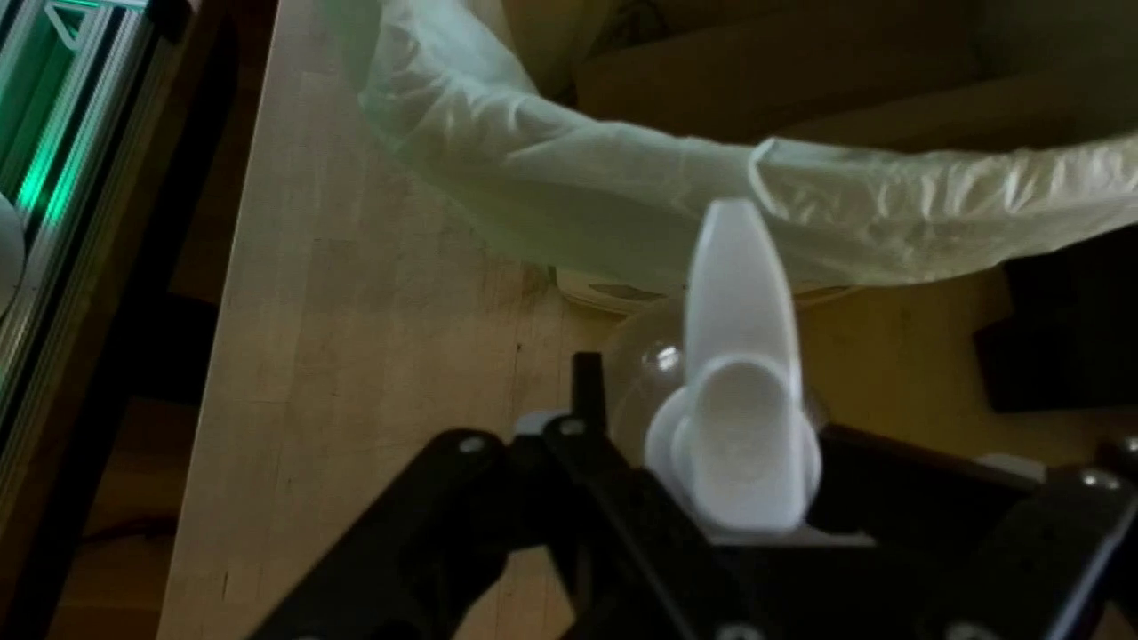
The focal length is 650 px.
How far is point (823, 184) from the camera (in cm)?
14.8
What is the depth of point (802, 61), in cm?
27.8
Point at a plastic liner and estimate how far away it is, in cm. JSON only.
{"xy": [640, 173], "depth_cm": 14.7}
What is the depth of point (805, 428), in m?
0.125
